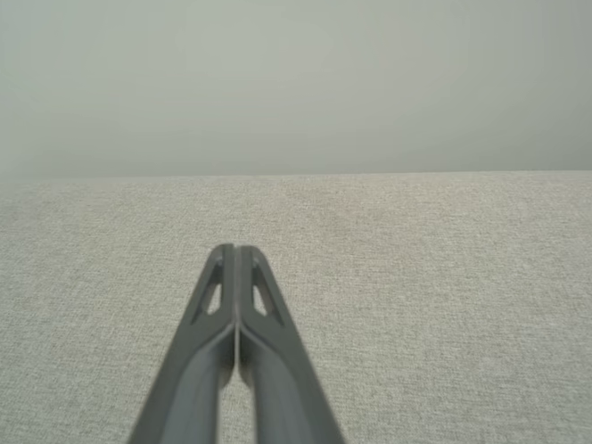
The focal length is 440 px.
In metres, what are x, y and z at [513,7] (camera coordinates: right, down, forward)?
(0.236, -0.236, 0.517)

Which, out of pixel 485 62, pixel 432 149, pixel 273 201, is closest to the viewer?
pixel 273 201

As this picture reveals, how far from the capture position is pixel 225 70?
0.60m

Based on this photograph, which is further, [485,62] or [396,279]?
[485,62]

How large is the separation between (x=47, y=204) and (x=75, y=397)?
25.5cm

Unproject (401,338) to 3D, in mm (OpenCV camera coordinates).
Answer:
(59, 67, 265)

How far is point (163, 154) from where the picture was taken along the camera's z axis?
2.297ft

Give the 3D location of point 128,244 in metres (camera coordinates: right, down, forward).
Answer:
(-0.136, 0.019, 0.342)

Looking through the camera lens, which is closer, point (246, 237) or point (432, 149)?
point (246, 237)

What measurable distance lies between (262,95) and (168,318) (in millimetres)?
420

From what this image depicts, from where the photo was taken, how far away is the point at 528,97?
0.57m

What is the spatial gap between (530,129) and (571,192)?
8.22 inches

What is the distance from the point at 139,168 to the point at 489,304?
1.957 feet

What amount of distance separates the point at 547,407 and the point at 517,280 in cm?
9.4

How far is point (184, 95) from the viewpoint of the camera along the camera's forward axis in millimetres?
634

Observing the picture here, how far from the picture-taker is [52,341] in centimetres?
25.8

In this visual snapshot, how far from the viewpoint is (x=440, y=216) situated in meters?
0.38

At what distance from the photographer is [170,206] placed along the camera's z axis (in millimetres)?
400

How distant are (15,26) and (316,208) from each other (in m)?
0.58

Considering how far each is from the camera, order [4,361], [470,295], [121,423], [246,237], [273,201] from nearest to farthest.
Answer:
[121,423], [4,361], [470,295], [246,237], [273,201]

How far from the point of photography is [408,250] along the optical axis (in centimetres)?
33.3

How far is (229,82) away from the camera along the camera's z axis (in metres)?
0.61
